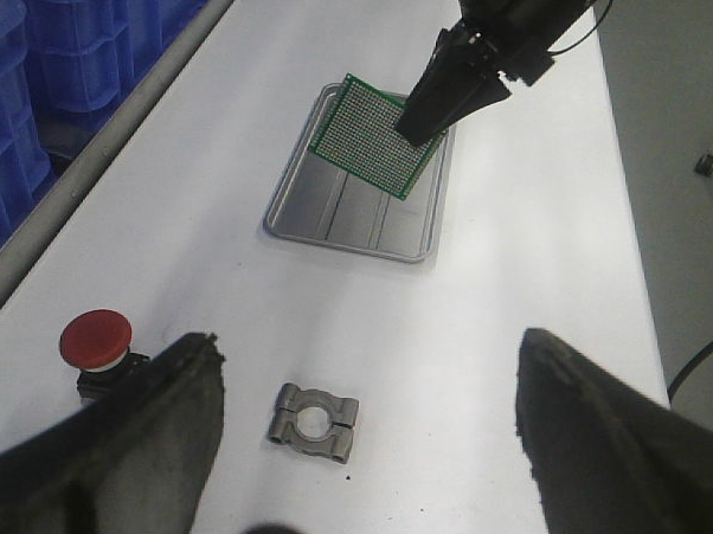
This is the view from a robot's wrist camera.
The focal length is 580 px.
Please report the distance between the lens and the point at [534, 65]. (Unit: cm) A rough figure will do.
Close to 34 cm.
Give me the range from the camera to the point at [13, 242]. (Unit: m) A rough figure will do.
0.44 m.
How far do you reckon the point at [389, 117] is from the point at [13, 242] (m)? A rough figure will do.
roughly 0.29 m
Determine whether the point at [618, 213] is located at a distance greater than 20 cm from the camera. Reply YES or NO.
YES
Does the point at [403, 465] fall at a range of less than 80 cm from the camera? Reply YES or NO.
YES
